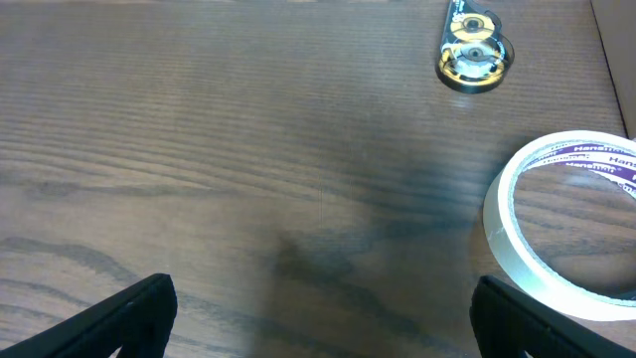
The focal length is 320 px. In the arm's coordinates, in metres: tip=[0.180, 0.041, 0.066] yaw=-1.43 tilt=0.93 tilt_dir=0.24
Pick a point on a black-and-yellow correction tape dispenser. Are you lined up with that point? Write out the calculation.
Black-and-yellow correction tape dispenser: at (475, 49)
Where the gripper would land if lowered vertically: (338, 313)
Gap right in the picture ≈ 0.096 m
Gap up in the picture ≈ 0.161 m
Picture right, in the arm's axes = (cos(yaw), sin(yaw)) = (cos(-1.43), sin(-1.43)) = (0.140, -0.990)
Picture up, in the arm's axes = (-sin(yaw), cos(yaw)) = (0.990, 0.140)
Move = gap right × picture right + gap up × picture up = 0.096 × (0.140, -0.990) + 0.161 × (0.990, 0.140) = (0.173, -0.072) m
Target = tip + move = (0.180, 0.041) + (0.173, -0.072) = (0.353, -0.031) m
Distance to move = √(0.173² + (-0.072)²) = 0.187 m
Lined up (within 0.02 m)? 0.187 ≥ 0.02, so no
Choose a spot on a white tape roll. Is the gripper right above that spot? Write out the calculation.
White tape roll: at (599, 152)
Where the gripper would land if lowered vertically: (338, 313)
Gap right in the picture ≈ 0.141 m
Gap up in the picture ≈ 0.076 m
Picture right, in the arm's axes = (cos(yaw), sin(yaw)) = (cos(-1.43), sin(-1.43)) = (0.140, -0.990)
Picture up, in the arm's axes = (-sin(yaw), cos(yaw)) = (0.990, 0.140)
Move = gap right × picture right + gap up × picture up = 0.141 × (0.140, -0.990) + 0.076 × (0.990, 0.140) = (0.095, -0.129) m
Target = tip + move = (0.180, 0.041) + (0.095, -0.129) = (0.275, -0.088) m
Distance to move = √(0.095² + (-0.129)²) = 0.160 m
Lined up (within 0.02 m)? 0.160 ≥ 0.02, so no
